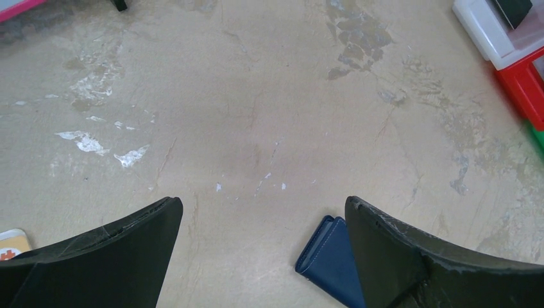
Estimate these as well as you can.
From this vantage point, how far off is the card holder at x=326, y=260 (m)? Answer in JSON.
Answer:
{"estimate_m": 0.304}
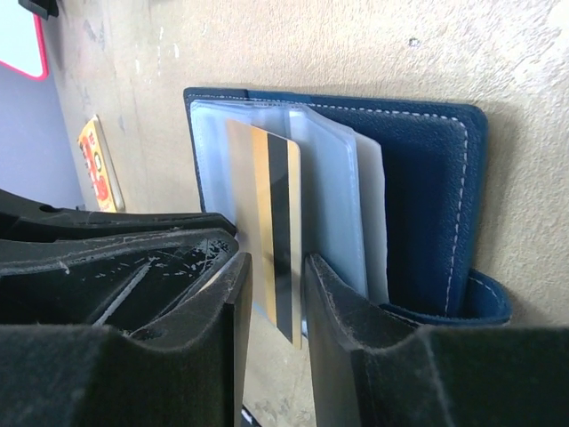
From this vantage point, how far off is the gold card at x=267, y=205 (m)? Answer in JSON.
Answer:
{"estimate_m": 0.150}
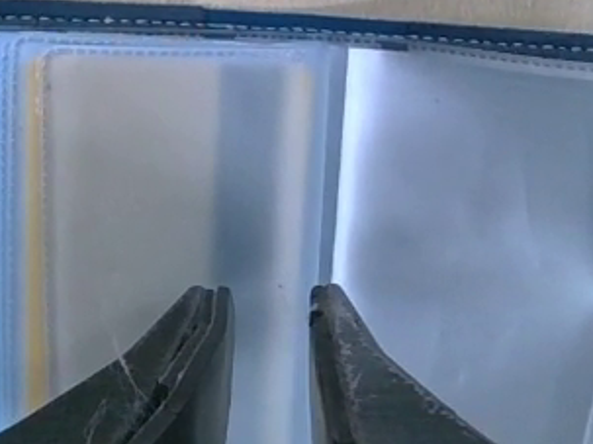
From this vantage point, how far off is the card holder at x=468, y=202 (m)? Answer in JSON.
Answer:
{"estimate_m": 0.170}
